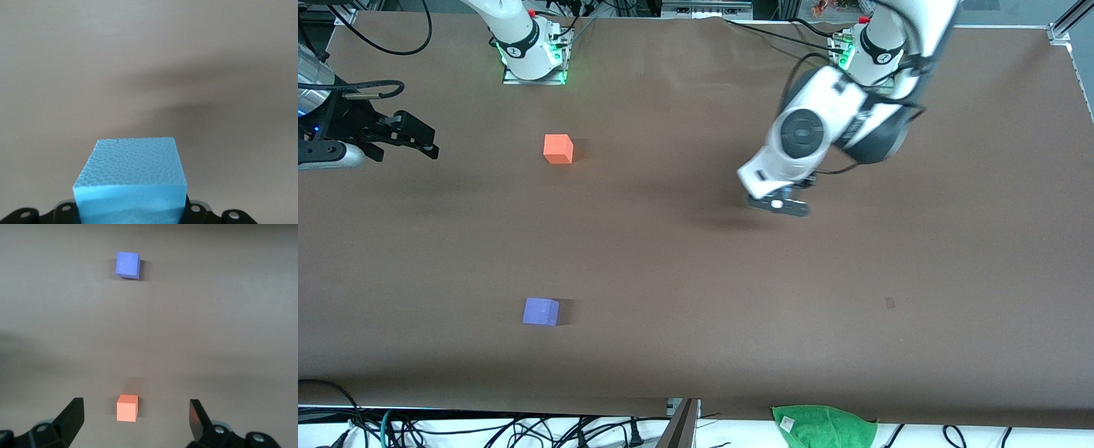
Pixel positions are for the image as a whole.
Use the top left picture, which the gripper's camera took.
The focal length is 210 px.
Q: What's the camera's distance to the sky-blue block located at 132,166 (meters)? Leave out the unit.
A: 0.122
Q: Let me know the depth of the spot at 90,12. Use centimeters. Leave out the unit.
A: 28.8
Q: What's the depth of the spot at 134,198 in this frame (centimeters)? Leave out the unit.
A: 10.6
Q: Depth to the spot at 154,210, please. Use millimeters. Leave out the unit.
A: 107
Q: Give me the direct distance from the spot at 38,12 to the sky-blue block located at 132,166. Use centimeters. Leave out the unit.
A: 28.1
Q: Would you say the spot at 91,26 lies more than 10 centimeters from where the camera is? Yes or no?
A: yes
